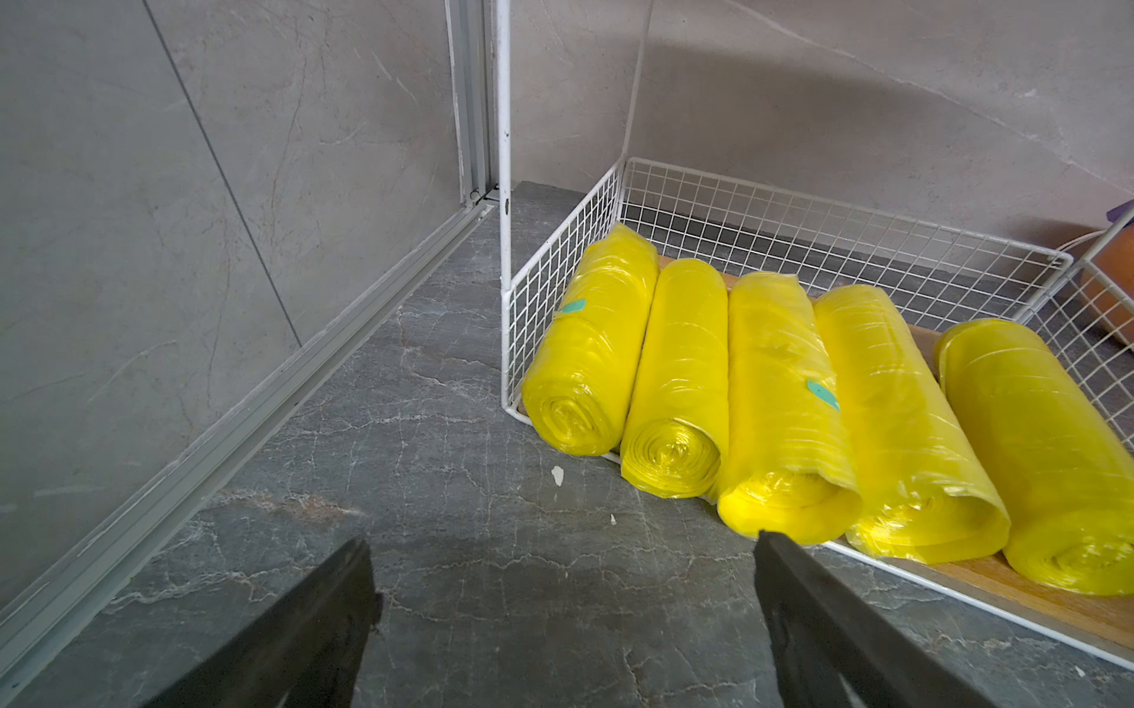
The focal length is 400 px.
Is the shelved roll at x=675, y=441 more than 6.3 cm wide? (yes/no)
No
Left or right: in which direction does the yellow roll at x=935, y=517 need to move to be horizontally centred, with the camera kept still?
Left
Imagine someone sliding the yellow roll at x=935, y=517 over to the shelved roll at x=675, y=441. Right or left, in the image?
Left
